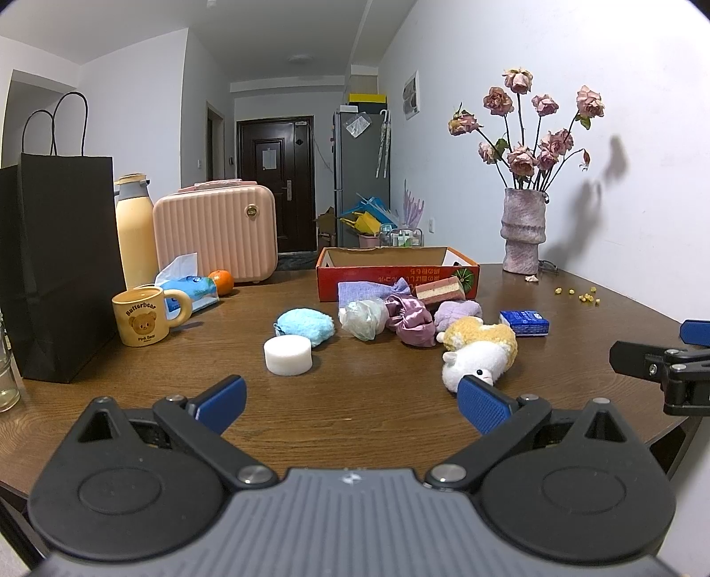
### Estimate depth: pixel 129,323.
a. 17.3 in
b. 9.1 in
a. 17.3 in

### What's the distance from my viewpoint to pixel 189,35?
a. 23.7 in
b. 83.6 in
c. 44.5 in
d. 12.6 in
b. 83.6 in

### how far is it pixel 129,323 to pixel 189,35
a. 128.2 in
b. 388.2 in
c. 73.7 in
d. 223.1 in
a. 128.2 in

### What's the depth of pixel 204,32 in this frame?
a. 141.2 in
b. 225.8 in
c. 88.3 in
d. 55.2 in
c. 88.3 in

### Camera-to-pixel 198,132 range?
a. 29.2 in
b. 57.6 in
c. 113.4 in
c. 113.4 in

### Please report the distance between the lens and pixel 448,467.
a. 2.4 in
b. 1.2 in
a. 2.4 in

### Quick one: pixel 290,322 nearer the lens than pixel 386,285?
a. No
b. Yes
b. Yes

